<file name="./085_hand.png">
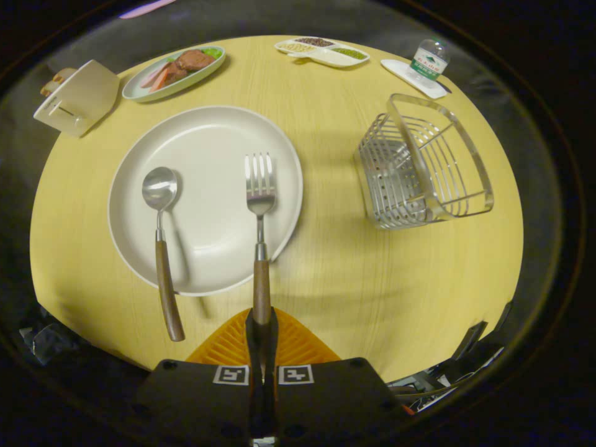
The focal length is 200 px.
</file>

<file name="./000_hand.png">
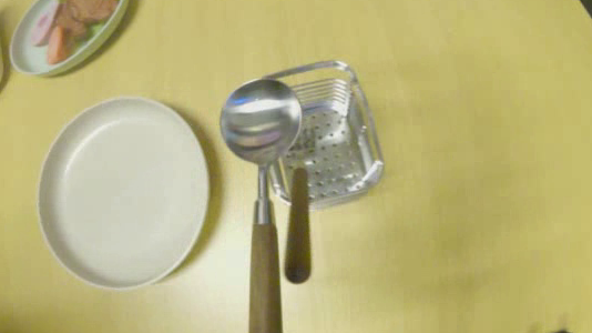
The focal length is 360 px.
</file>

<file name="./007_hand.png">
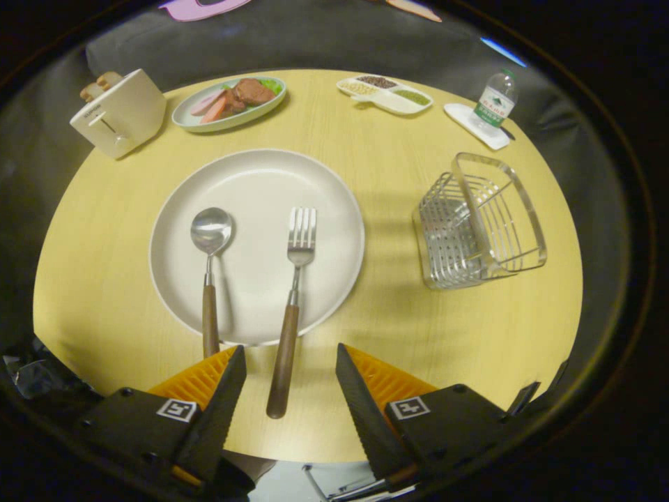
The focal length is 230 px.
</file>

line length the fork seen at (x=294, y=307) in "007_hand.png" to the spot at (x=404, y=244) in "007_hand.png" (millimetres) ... 132
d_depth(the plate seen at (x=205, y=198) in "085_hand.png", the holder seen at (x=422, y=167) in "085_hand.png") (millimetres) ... 88
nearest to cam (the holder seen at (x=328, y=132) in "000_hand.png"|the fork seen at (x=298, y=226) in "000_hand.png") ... fork
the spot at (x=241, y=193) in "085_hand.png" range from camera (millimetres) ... 192
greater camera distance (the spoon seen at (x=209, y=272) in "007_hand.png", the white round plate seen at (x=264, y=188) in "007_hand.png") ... white round plate
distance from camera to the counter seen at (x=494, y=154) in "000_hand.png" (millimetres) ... 322
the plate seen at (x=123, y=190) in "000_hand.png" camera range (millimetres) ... 348
